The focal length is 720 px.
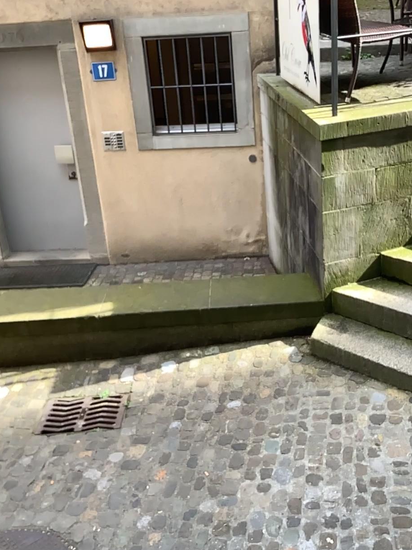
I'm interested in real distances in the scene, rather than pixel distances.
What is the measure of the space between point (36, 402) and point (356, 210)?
7.81ft

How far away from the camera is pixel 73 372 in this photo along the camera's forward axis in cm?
490

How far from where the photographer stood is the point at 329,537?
3232 millimetres

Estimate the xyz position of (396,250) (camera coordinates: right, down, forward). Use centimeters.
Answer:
(128, -16, 477)

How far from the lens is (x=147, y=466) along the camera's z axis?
390 centimetres

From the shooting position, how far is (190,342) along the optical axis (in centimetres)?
496

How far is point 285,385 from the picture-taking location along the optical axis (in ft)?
14.5

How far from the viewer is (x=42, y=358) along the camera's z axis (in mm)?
5009

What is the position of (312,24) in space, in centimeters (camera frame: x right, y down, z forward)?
(71, -167, 475)

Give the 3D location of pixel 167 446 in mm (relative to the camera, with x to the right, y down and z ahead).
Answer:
(-213, 953, 4045)

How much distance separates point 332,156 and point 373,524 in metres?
2.26

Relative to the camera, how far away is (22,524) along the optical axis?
3594 millimetres

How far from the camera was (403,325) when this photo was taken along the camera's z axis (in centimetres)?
445

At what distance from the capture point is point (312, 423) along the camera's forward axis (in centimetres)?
405
